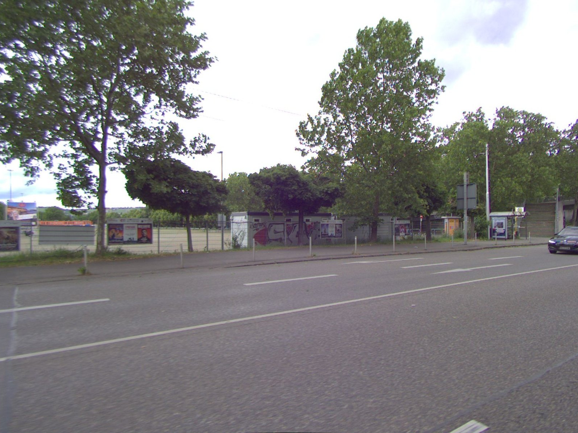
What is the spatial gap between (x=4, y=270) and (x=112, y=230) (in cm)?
512

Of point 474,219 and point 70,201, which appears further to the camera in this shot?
point 474,219

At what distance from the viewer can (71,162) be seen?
1454 cm

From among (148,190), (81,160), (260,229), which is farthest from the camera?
(260,229)

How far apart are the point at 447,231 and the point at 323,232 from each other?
799 inches

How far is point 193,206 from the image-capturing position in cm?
1753

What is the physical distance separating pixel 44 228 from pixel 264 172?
34.1 ft

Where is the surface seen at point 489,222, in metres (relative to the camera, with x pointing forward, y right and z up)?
(34.97, 19.81, -0.58)

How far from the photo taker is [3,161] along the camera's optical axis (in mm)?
13298

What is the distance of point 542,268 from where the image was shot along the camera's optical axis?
35.1 ft

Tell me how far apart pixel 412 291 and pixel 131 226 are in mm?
13702

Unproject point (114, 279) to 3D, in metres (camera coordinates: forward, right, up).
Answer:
(9.59, -4.69, -1.64)

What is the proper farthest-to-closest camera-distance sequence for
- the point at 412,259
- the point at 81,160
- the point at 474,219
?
the point at 474,219
the point at 81,160
the point at 412,259

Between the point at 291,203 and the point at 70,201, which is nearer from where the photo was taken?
the point at 70,201

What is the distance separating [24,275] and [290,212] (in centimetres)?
1693

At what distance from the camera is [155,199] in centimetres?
1631

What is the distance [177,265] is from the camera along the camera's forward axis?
41.7 ft

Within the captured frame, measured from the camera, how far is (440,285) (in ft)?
26.1

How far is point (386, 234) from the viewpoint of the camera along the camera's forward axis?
27567mm

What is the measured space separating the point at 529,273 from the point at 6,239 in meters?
18.3

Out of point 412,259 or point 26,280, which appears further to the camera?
point 412,259

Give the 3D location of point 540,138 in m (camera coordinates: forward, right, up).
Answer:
(49.16, 34.94, 10.46)

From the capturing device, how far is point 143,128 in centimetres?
1512
